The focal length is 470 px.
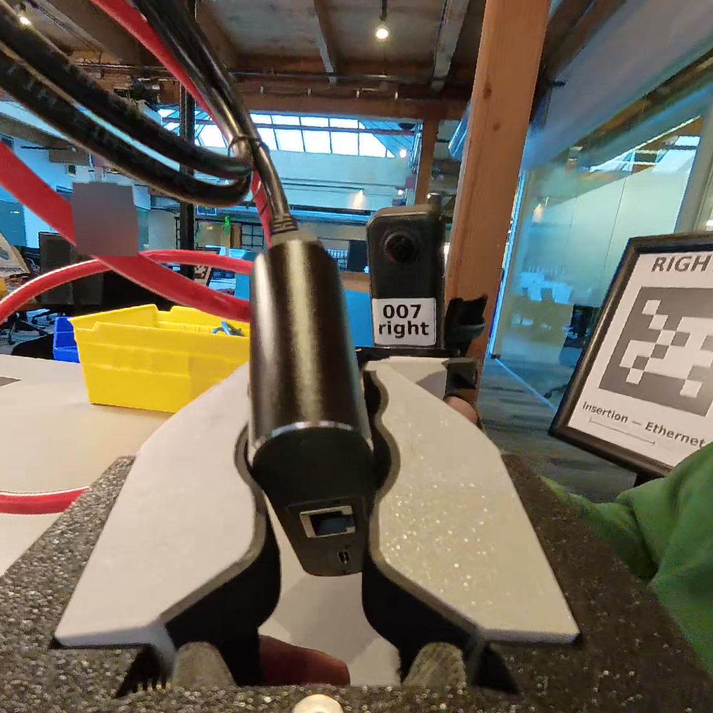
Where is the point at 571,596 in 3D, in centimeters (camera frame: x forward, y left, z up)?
(6.6, -3.0, -3.5)

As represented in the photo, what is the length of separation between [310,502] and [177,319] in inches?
26.93

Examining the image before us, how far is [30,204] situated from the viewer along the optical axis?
98mm

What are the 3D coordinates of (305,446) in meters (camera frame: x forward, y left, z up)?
(0.085, 0.010, -0.017)

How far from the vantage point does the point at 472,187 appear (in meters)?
1.728

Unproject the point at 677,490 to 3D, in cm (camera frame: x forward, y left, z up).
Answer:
(35.8, -23.6, -10.3)

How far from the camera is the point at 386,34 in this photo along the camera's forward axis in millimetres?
5015

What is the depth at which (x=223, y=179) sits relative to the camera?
121 millimetres

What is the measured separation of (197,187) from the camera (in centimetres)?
10.8

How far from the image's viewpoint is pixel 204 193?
0.361ft

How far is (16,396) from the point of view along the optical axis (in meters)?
0.541

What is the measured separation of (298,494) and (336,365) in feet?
0.090

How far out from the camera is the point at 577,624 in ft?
0.205

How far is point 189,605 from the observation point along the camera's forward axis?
0.060 m
